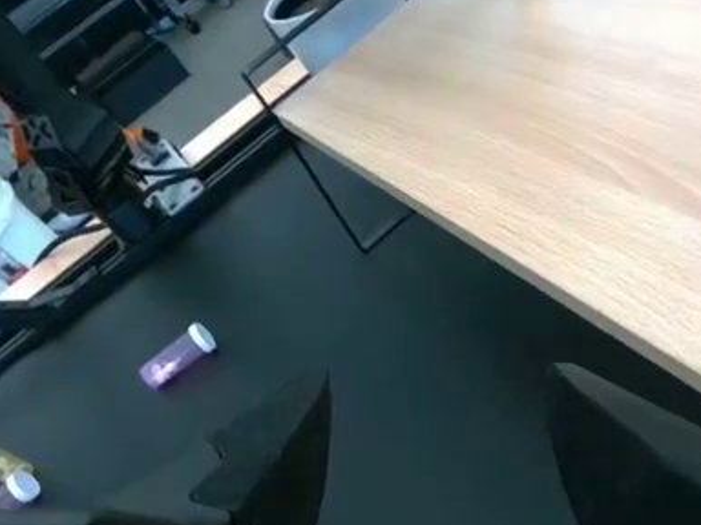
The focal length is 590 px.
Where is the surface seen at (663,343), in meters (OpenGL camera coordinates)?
(0.096, -0.025, -0.175)

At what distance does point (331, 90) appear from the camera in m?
0.389

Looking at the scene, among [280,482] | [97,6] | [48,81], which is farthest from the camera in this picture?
[97,6]

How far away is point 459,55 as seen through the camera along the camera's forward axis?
344 mm

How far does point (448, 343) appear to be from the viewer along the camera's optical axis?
0.400 meters

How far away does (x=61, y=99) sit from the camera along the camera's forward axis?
0.569 m

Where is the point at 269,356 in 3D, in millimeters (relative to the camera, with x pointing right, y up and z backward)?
(-64, -76, -475)

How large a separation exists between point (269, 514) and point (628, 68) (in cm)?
26.9

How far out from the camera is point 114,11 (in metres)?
3.955

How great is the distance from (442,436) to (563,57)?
0.737 ft

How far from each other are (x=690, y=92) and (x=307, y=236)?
0.368 m

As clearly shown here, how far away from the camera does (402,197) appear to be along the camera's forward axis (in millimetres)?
292

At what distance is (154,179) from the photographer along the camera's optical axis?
687 millimetres

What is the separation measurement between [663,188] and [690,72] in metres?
0.069

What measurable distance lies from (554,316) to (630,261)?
181 mm

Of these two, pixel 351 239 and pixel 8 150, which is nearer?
pixel 351 239

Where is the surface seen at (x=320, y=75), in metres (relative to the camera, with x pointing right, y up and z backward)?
(-0.020, 0.127, -0.409)

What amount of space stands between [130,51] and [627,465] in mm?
4161

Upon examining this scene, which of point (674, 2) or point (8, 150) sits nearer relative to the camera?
point (674, 2)

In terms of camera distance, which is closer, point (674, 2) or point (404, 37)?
point (674, 2)

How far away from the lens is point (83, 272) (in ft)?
2.283

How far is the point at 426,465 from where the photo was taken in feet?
1.144

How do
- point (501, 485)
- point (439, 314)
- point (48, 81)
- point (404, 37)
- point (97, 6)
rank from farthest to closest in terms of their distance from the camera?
point (97, 6), point (48, 81), point (439, 314), point (404, 37), point (501, 485)
